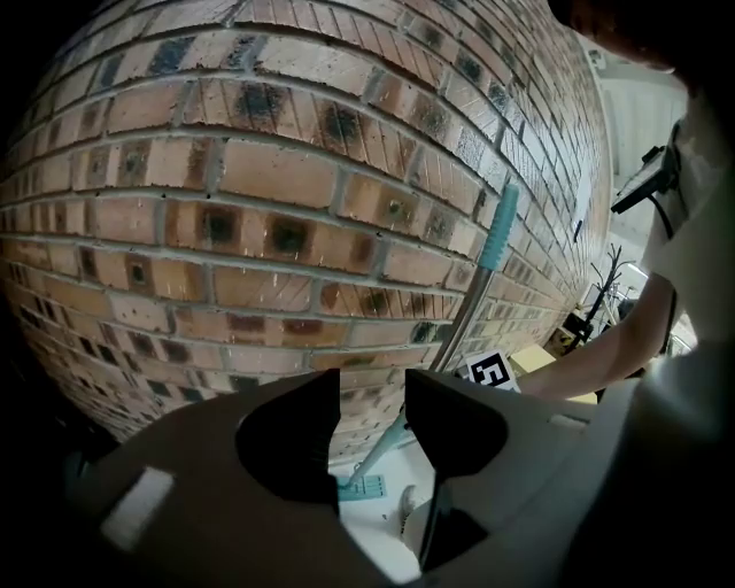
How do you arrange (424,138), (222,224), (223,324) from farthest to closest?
1. (223,324)
2. (424,138)
3. (222,224)

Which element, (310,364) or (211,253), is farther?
(310,364)

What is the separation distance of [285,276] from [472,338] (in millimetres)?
462

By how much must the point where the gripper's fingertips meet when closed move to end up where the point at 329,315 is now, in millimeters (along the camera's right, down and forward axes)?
(-61, -19, 113)

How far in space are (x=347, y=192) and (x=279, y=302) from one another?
14.4cm

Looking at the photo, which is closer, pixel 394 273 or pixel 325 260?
pixel 325 260

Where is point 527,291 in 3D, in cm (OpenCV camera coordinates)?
(50.5, 0.7, 44.1)

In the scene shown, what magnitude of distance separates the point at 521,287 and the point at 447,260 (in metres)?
0.36

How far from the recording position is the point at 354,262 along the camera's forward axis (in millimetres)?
200

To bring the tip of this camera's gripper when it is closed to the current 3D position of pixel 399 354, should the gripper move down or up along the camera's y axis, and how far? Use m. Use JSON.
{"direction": "down", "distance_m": 0.073}

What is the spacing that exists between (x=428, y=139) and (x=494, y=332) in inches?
21.35

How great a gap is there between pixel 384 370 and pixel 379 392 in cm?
9.0

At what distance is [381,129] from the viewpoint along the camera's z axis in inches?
5.42

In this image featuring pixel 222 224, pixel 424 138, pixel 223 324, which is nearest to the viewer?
pixel 222 224

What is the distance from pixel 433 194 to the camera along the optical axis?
19.1 centimetres

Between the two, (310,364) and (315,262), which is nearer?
(315,262)

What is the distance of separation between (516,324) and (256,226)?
78.8 centimetres

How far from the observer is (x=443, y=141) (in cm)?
16.1

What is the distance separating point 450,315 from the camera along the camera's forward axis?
0.32m

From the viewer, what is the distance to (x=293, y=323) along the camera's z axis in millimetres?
210

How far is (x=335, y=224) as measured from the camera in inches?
6.78

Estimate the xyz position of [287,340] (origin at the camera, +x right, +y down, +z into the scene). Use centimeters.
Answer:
(-11.2, 7.0, 21.9)

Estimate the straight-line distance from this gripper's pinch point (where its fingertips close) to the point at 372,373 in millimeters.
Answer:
244

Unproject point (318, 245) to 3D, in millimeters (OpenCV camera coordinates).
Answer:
(-54, -46, 176)

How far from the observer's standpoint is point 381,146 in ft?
0.48

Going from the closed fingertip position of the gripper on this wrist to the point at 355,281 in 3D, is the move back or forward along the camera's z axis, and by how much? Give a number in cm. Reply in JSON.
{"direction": "forward", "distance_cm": 10.3}

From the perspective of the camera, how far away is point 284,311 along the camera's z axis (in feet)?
0.65
